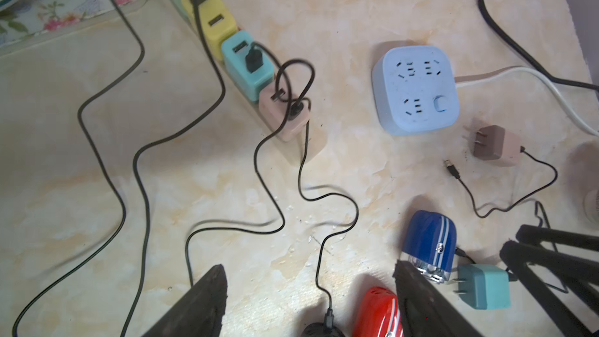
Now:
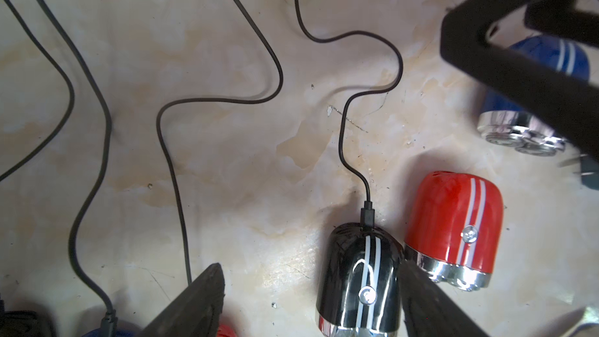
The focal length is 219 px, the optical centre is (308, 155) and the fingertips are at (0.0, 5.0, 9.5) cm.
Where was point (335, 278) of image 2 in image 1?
out of view
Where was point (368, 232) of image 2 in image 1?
[328, 335]
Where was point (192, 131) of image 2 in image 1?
[210, 247]
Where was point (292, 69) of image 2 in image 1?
[288, 209]
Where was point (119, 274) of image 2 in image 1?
out of view
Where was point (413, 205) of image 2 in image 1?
[359, 310]
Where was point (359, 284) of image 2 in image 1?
out of view
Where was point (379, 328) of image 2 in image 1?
out of view
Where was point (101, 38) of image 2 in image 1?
[154, 173]
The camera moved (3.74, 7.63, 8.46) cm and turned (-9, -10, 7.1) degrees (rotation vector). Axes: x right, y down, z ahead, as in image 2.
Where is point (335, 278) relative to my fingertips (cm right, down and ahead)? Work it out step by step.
Same point in image 1: out of view, so can't triangulate
Depth by eye: about 13.7 cm
Right of the camera: about 1.7 cm
Down from the camera: about 7.2 cm
Offset = (right, down, depth) - fingertips = (1.7, 7.2, 13.7) - (0.0, 5.0, 9.5) = (1.7, 2.2, 4.2) cm
Would closing now pinch that exact spot? no
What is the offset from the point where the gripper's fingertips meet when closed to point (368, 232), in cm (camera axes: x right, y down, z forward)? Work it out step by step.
Same point in image 1: (328, 335)
Lens distortion: small, but non-square pixels can throw off triangulation
Depth by eye: about 14.5 cm
Right of the camera: about 4.0 cm
Down from the camera: about 4.8 cm
Offset = (right, down, depth) - fingertips = (4.0, 4.8, 14.5) - (0.0, 5.0, 9.5) = (4.0, -0.2, 5.0) cm
Would closing now pinch that exact spot? no
